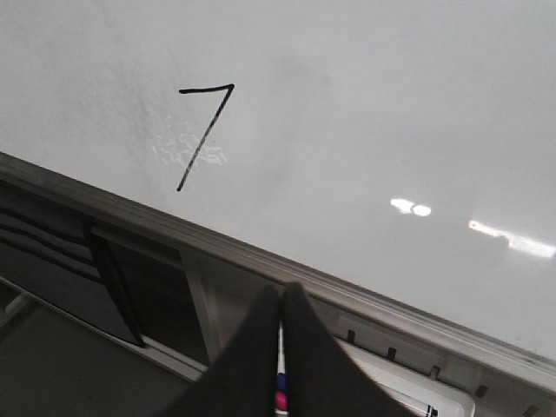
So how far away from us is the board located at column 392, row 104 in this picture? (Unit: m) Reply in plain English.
Measured from the camera, the board located at column 392, row 104 is 0.286 meters away.
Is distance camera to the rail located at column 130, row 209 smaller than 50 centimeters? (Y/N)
Y
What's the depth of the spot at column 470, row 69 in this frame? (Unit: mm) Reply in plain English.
In this image, the depth of the spot at column 470, row 69 is roughly 268 millimeters.
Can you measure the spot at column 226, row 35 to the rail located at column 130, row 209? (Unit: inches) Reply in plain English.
Measured in 3D, the distance from the spot at column 226, row 35 to the rail located at column 130, row 209 is 6.5 inches.
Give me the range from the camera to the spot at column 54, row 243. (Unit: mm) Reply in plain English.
The distance between the lens and the spot at column 54, row 243 is 574 millimeters.
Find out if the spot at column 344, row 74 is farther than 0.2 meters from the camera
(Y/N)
Y
